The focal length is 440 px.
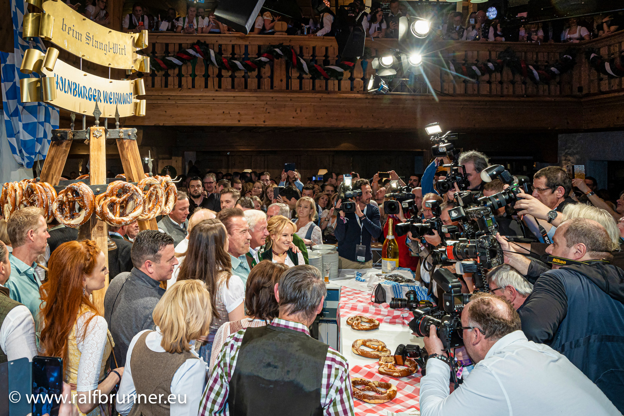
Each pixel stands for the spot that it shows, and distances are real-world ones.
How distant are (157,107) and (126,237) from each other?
436 centimetres

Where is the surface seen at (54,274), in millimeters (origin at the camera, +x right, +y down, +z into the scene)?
(-1186, 306, 2008)

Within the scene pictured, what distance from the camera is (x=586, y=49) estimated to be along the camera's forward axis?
8.34m

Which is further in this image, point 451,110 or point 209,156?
point 209,156

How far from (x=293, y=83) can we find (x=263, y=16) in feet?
5.55

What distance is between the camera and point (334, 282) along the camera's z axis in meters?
4.14

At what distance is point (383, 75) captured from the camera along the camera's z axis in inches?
282

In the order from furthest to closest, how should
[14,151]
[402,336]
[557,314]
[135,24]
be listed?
[135,24] → [14,151] → [402,336] → [557,314]

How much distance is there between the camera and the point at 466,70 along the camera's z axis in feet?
27.4

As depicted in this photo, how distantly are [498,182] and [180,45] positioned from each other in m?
6.60

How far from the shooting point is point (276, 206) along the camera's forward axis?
4.60 metres

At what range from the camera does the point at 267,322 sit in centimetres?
177

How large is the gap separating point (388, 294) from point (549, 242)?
1.23 meters

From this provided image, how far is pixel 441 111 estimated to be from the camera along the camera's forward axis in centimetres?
855

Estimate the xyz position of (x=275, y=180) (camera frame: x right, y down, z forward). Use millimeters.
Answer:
(-869, -665, 10539)

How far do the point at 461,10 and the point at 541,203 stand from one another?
36.6 feet

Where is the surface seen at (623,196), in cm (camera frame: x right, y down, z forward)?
(392, -14, 551)

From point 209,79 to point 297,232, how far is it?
4.38 m

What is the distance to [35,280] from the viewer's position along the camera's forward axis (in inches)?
104

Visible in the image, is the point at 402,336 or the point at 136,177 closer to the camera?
the point at 402,336

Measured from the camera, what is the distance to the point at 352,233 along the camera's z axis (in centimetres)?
496

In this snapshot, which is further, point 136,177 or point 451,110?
point 451,110

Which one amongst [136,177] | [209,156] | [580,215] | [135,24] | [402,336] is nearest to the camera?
[580,215]
